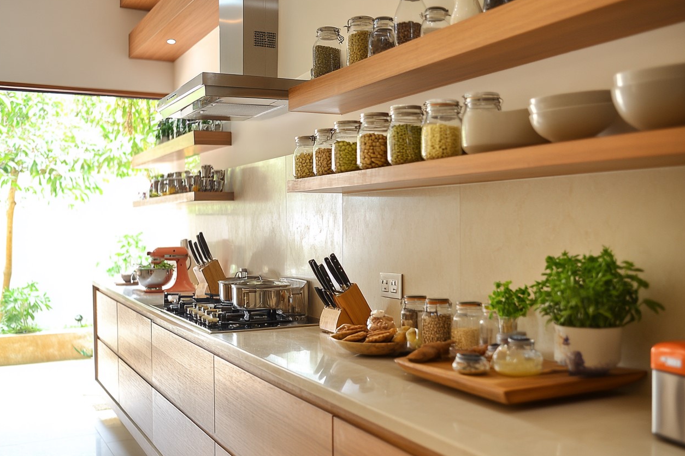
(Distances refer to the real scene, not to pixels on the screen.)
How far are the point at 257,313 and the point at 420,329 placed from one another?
93 cm

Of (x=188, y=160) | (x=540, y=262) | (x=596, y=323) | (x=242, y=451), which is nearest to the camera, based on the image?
(x=596, y=323)

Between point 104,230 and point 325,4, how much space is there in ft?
15.9

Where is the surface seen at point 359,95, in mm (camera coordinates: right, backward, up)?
(58, -2240, 448)

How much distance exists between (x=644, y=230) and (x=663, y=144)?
0.41 metres

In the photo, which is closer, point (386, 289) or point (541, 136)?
point (541, 136)

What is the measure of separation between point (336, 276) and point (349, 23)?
89cm

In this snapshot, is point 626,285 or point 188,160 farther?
point 188,160

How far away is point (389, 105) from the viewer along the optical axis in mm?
2389

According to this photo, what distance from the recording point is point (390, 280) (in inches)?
94.3

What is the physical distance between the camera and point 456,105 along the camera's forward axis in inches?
68.1

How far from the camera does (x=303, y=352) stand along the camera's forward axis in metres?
2.05

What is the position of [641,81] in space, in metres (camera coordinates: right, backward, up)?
(0.53, -1.18, 0.26)

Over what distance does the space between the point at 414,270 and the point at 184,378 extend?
1044 millimetres

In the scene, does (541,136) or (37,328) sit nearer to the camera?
(541,136)

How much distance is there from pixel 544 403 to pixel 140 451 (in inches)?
119

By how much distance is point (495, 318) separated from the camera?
5.78 ft

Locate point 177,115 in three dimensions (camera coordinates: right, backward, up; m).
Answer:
(-0.77, -3.12, 0.53)

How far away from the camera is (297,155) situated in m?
2.46

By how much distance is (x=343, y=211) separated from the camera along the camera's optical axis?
106 inches

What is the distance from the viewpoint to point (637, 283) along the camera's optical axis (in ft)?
4.82

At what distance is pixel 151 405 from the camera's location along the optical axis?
320cm

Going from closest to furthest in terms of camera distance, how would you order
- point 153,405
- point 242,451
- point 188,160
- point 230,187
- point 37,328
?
point 242,451 < point 153,405 < point 230,187 < point 188,160 < point 37,328
